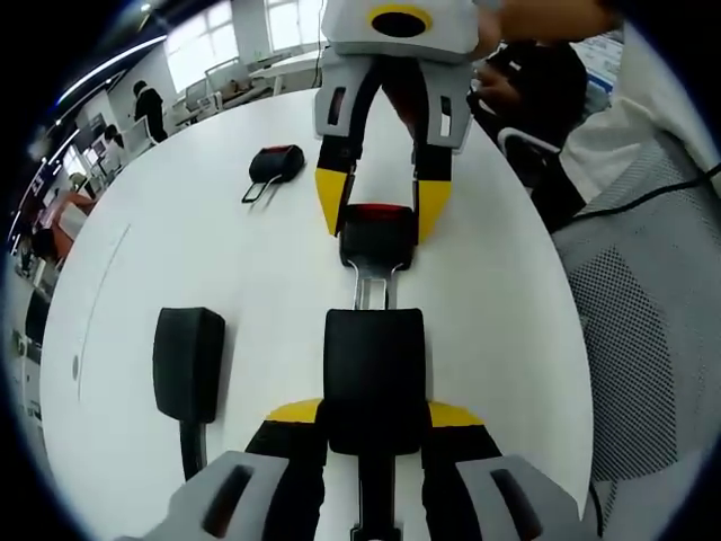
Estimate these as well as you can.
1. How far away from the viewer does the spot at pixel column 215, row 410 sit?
about 116 mm
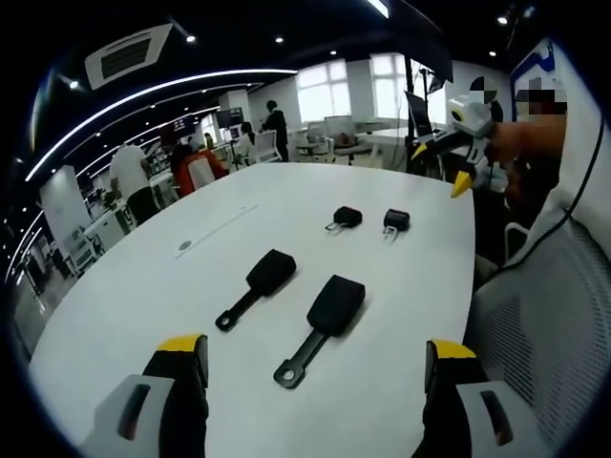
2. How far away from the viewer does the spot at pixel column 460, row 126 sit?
about 239 mm
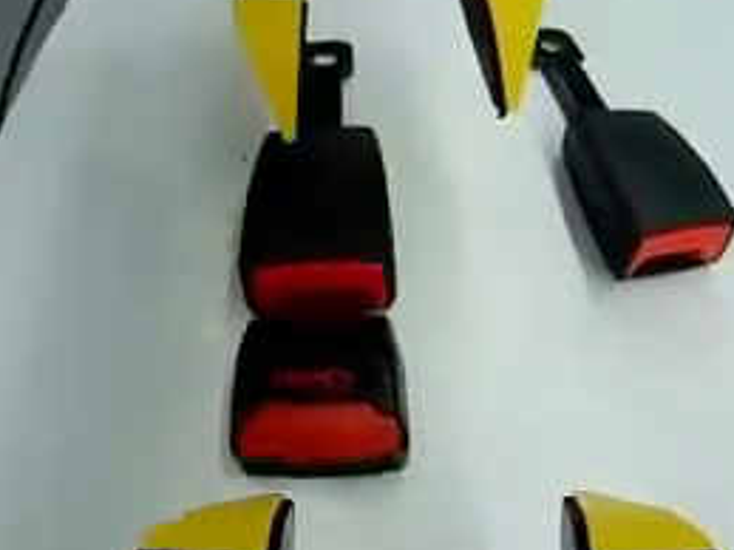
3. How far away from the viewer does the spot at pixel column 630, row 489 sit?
about 175 mm
